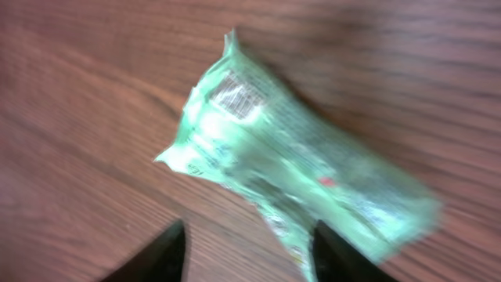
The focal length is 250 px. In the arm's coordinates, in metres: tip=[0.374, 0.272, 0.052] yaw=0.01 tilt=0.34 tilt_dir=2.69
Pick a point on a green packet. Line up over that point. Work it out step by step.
Green packet: at (254, 144)
Spot straight below the gripper: (270, 189)
Gap right in the image ~ -0.007 m
Gap up in the image ~ 0.024 m
Image right, in the arm's axes = (cos(yaw), sin(yaw)) = (cos(0.01), sin(0.01)) = (1.000, 0.010)
Image up, in the arm's axes = (-sin(yaw), cos(yaw)) = (-0.010, 1.000)
Move = gap right * image right + gap up * image up = -0.007 * (1.000, 0.010) + 0.024 * (-0.010, 1.000) = (-0.007, 0.024) m
New position = tip + move = (0.374, 0.272) + (-0.007, 0.024) = (0.367, 0.296) m
Distance to move = sqrt((-0.007)**2 + 0.024**2) = 0.025 m
Lined up already (within 0.02 m)? 0.025 >= 0.02, so no
